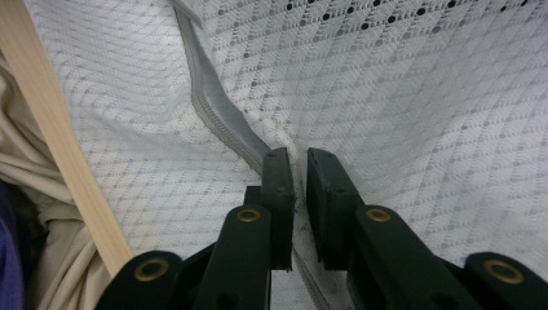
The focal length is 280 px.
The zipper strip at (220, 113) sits 0.126 m from the camera.
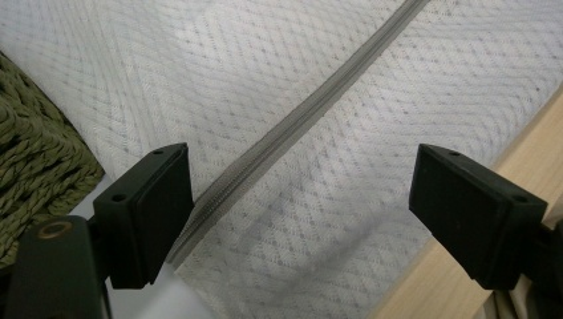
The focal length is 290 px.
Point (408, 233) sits 0.126 m from the camera.
